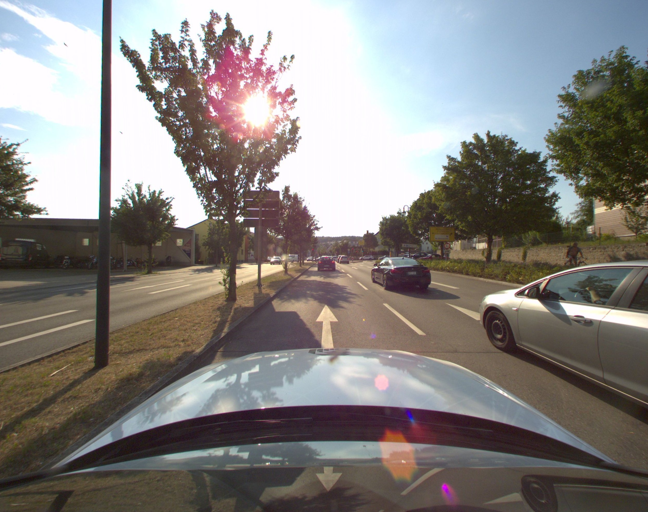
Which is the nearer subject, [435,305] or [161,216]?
[435,305]

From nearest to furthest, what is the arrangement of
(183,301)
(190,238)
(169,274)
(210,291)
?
(183,301)
(210,291)
(169,274)
(190,238)

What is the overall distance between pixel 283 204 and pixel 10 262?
27135 millimetres

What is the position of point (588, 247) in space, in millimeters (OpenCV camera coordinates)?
(18897, -594, 17777)

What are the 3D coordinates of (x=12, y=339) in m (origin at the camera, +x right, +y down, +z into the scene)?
(-5.87, 1.55, 4.78)

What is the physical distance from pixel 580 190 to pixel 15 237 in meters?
52.2

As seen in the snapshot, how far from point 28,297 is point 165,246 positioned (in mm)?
28833

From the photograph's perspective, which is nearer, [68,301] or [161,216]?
[68,301]

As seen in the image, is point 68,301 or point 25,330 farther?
point 68,301

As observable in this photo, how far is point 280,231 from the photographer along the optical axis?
1788 centimetres

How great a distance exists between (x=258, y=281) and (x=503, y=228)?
16362 millimetres

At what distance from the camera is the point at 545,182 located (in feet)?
48.1

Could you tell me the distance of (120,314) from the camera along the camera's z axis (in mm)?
6743

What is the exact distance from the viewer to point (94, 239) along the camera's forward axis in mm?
37978

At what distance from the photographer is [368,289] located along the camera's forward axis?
1094 centimetres

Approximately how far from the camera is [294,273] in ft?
63.1

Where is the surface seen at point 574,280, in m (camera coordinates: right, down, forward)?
(2.95, 0.29, 2.93)

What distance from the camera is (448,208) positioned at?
52.9ft

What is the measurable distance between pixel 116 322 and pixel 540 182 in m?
20.3

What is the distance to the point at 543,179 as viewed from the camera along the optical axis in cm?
1403

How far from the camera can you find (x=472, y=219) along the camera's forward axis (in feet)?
56.2

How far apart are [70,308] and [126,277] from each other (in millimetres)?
13424

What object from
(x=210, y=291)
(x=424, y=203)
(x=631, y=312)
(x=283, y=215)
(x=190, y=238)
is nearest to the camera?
(x=631, y=312)
